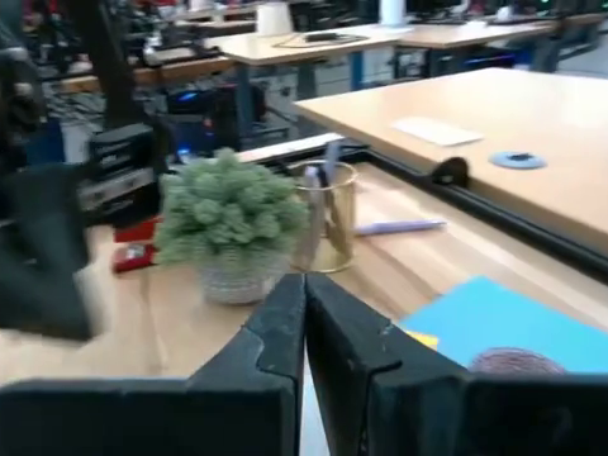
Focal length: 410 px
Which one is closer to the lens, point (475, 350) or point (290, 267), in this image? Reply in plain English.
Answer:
Point (475, 350) is in front.
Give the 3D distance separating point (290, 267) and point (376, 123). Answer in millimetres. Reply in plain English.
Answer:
I'd say 532 mm.
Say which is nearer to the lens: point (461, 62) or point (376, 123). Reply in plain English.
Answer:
Point (376, 123) sits closer.
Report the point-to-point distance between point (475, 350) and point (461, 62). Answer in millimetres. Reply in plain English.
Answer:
Around 2414 mm, point to point.
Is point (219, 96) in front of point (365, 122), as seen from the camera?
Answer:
nope
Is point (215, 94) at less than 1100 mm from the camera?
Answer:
nope
